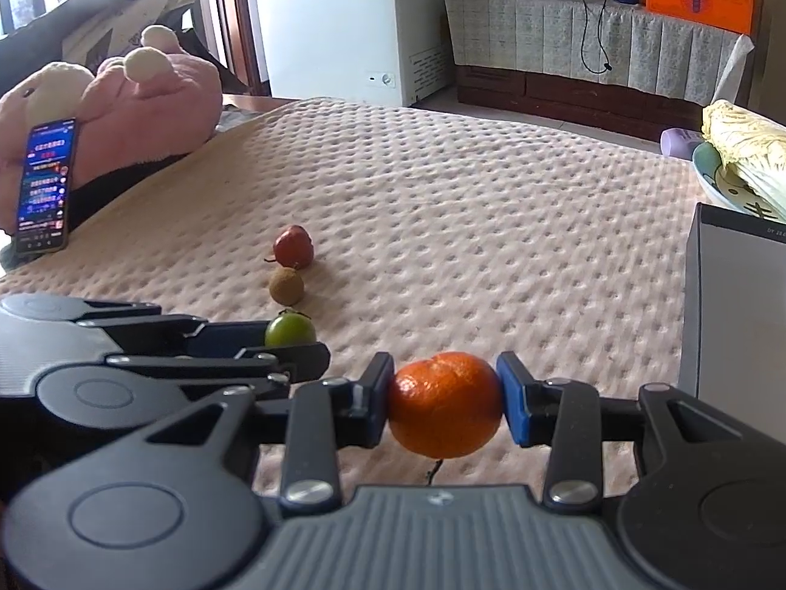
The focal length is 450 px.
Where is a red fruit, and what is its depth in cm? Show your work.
Pixel: (291, 249)
Edges: (280, 264), (308, 235)
Apparent span = √((308 - 280)² + (264 - 235)²) = 40 px
Actual span ≈ 3.0 cm
Depth = focal length × actual span / apparent span = 450 × 3.0 / 40 = 33.8 cm
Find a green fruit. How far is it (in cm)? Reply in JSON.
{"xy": [291, 326], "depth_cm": 21.6}
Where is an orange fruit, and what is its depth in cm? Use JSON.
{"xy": [447, 398], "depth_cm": 11.5}
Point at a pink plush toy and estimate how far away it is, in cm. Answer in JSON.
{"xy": [153, 104], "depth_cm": 43.6}
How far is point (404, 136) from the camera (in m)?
0.517
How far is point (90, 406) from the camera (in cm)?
9.1
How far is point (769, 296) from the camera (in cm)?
26.7
